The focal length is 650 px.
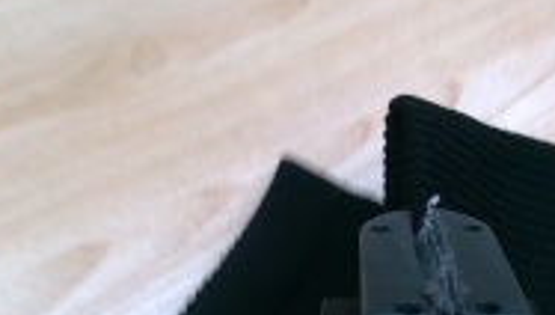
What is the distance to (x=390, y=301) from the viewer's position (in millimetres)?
83

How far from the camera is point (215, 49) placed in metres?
0.217

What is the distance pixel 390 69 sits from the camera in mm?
209

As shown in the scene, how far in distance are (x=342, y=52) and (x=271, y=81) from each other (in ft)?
0.087

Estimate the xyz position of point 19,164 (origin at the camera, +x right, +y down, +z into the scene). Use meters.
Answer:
(-0.071, 0.003, 0.191)

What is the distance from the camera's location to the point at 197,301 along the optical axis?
162 mm

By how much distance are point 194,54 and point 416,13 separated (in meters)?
0.077

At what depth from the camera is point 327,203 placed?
0.580 feet

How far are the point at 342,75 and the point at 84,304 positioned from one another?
10.3 cm

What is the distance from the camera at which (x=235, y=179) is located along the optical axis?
0.185 m

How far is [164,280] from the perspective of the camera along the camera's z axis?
0.549 ft

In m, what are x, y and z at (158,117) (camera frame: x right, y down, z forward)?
(-0.034, -0.011, 0.200)

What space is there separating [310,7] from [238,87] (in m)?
0.044

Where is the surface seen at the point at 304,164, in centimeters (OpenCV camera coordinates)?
(0.8, 0.2, 18.7)

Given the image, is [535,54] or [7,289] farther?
[535,54]

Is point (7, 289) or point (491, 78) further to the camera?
point (491, 78)

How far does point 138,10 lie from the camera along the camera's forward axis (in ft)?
0.750

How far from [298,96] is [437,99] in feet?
0.143

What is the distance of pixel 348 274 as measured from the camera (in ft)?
0.537

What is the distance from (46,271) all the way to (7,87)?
67mm
